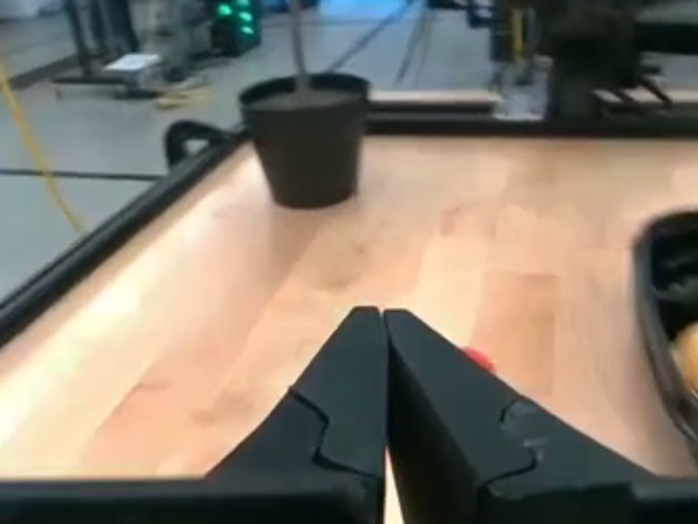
<question>How far apart are point (627, 63) and point (640, 189) in real space, point to point (inches)? A rough figure will do. Use a full sentence.</question>
<answer>Measured in 3D, the distance from point (627, 63) to point (640, 189) is 7 inches.</answer>
<question>Tell me the distance from the viewpoint to point (627, 63). (in inches) A rough figure will do. Use a full sentence.</question>
<answer>The distance from the camera to point (627, 63) comes out to 27 inches.</answer>
<question>For this image, is the camera closer to point (151, 346) or not, when compared with point (688, 143)? Write 1 for yes and 0 for no.</question>
<answer>1</answer>
<question>So how far is point (177, 434) from point (151, 346) (inches)? A rough figure will do. Use a full sentence.</question>
<answer>The actual distance between point (177, 434) and point (151, 346) is close to 4 inches.</answer>
<question>Roughly how far is point (688, 143) from point (181, 313) in the actual scene (inches)? A rough figure will do. Use a full sentence.</question>
<answer>The straight-line distance between point (688, 143) and point (181, 313) is 20 inches.</answer>
<question>How far from the camera would you say point (673, 126) is (inches)? A rough figure will do. Use a full sentence.</question>
<answer>Point (673, 126) lies at roughly 27 inches from the camera.</answer>
<question>Going by depth from the camera, is point (181, 313) the nearer one relative to point (177, 434)? Write 1 for yes and 0 for no.</question>
<answer>0</answer>
